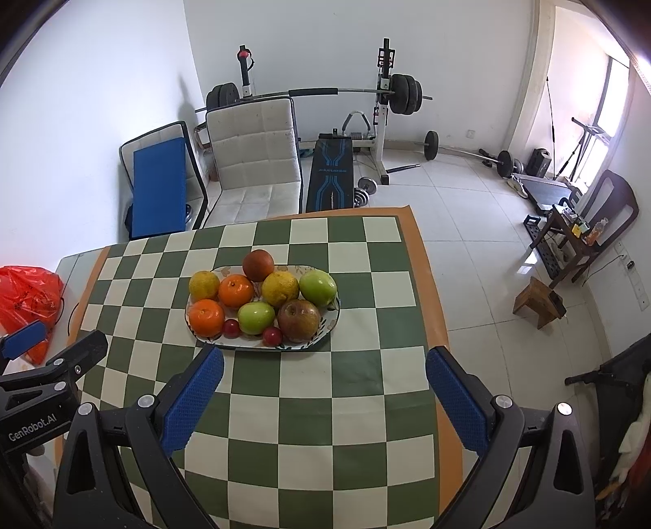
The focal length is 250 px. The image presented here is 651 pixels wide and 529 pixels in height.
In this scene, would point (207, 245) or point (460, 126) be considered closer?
point (207, 245)

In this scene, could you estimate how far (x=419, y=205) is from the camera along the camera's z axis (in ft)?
5.276

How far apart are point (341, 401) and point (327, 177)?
1.453 m

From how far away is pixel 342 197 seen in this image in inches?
57.71

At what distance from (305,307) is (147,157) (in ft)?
3.505

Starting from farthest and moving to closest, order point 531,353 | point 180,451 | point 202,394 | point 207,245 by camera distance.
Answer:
1. point 531,353
2. point 207,245
3. point 180,451
4. point 202,394

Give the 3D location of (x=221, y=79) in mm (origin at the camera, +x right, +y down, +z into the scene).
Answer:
(-823, -1598, 1441)

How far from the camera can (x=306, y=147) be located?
1.964m

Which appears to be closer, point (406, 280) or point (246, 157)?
point (406, 280)

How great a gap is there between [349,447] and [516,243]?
71.89 inches

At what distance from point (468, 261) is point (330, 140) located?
4.353 ft

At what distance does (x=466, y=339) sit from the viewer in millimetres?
1073

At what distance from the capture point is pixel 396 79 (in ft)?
4.110

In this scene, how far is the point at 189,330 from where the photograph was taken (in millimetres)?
404

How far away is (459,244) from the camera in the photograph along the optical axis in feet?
4.623

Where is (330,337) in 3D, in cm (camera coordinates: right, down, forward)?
(1.1, 9.8, 39.4)

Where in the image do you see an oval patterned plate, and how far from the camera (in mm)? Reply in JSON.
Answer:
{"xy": [203, 337], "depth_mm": 370}

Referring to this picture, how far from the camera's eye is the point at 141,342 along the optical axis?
386 millimetres
